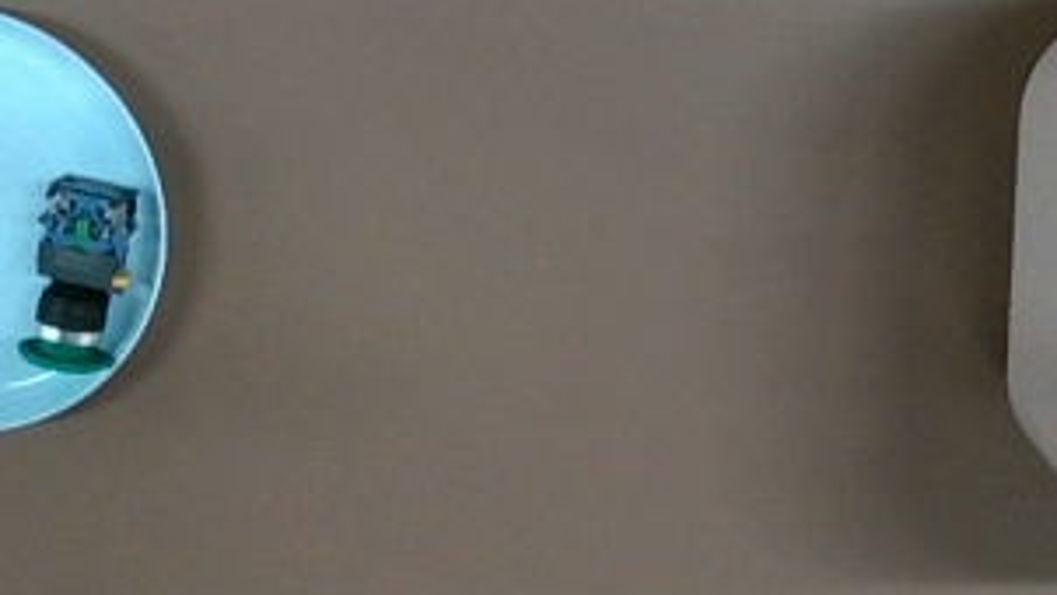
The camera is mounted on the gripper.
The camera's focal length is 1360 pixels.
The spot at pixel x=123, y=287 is 26 millimeters above the table.
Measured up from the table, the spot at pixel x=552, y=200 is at 0 millimeters.
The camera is 562 millimeters above the table.
